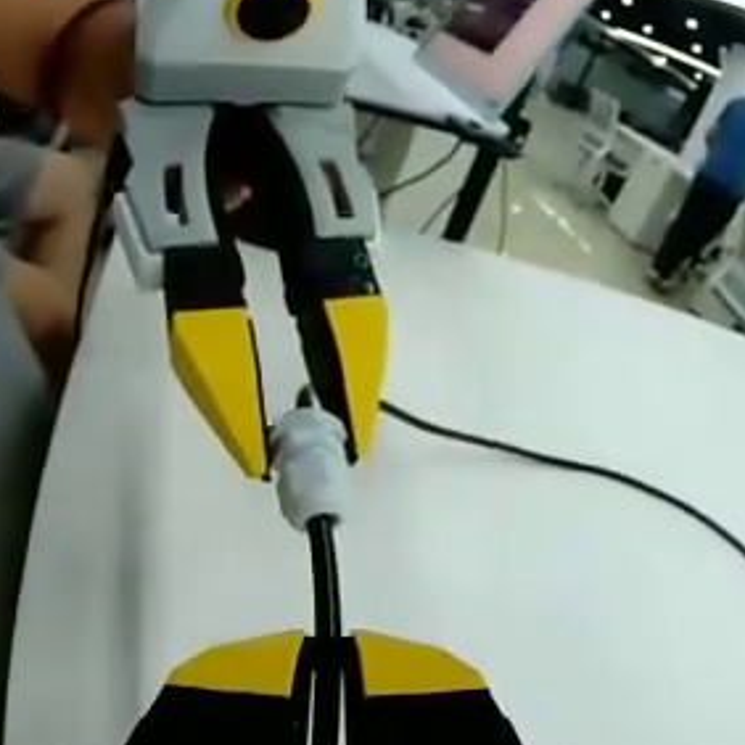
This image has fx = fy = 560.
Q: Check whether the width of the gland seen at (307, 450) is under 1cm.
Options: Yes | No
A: No
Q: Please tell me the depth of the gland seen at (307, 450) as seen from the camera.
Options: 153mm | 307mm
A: 153mm
